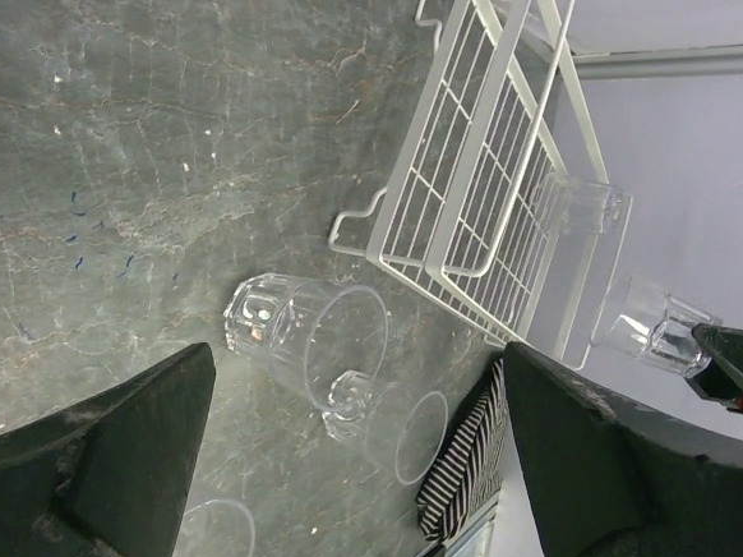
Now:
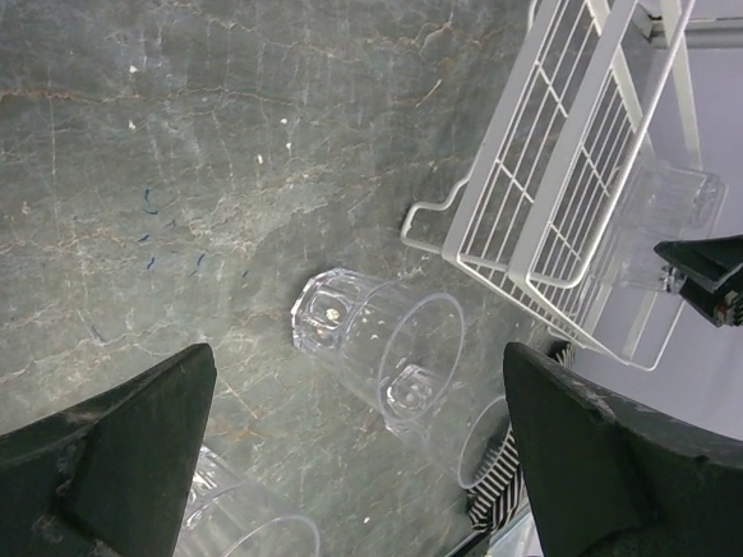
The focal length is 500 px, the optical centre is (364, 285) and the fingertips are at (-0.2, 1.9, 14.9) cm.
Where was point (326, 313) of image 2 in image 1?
[258, 314]
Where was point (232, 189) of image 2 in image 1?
[159, 194]
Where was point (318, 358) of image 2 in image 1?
[253, 360]
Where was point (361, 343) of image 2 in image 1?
[296, 345]
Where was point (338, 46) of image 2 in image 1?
[258, 66]
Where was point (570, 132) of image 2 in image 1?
[475, 135]
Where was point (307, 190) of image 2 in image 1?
[233, 198]
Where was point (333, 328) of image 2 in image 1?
[264, 327]
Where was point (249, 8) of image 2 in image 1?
[170, 28]
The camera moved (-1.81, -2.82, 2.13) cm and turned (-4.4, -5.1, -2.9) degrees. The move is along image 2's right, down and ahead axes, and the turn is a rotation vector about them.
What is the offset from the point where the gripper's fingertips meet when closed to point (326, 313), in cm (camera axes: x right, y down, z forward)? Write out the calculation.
Match in image 1: (258, 314)
Lens distortion: small
Corrected for the turn = (258, 314) rotated by (4.4, 5.1, 2.9) degrees = (304, 271)
Parallax in y = 271 - 313 = -42 px
Pixels from centre = 271 - 285 = -14 px
Depth = (focal length * move down - pixels from centre * move ahead) / parallax = (500 * (-2.82) - (-14) * 2.13) / (-42) = (-1410 - (-29.82)) / (-42) = -1380.18 / (-42) = 32.9 cm
Right of the camera = (x - centre x) * depth / focal length = (326 - 364) * 32.9 / 500 = -2.5 cm
Down from the camera = (y - centre y) * depth / focal length = (313 - 285) * 32.9 / 500 = 1.8 cm
Offset = (right, down, depth) - fingertips = (-2.5, 1.8, 32.9) - (-0.2, 1.9, 14.9) = (-2.3, -0.1, 18.0) cm
Between the fingers? no
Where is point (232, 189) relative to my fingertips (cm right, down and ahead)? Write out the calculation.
Match in image 1: (159, 194)
Lens distortion: small
Corrected for the turn = (159, 194) rotated by (4.4, 5.1, 2.9) degrees = (212, 148)
Parallax in y = 148 - 189 = -41 px
Pixels from centre = 148 - 285 = -137 px
Depth = (focal length * move down - pixels from centre * move ahead) / parallax = (500 * (-2.82) - (-137) * 2.13) / (-41) = (-1410 - (-291.81)) / (-41) = -1118.19 / (-41) = 27.3 cm
Right of the camera = (x - centre x) * depth / focal length = (232 - 364) * 27.3 / 500 = -7.2 cm
Down from the camera = (y - centre y) * depth / focal length = (189 - 285) * 27.3 / 500 = -5.2 cm
Offset = (right, down, depth) - fingertips = (-7.2, -5.2, 27.3) - (-0.2, 1.9, 14.9) = (-7.0, -7.1, 12.4) cm
Between the fingers? no
